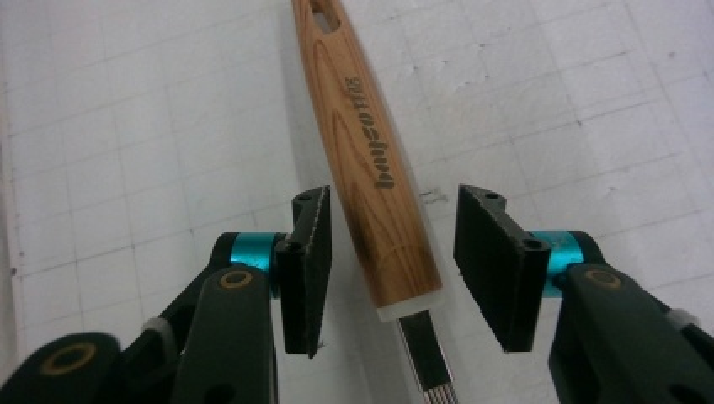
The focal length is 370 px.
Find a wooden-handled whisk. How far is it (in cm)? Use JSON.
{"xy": [371, 159], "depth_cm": 10.6}
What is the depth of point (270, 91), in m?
0.137
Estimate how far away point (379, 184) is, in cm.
10.3
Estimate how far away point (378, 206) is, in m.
0.102
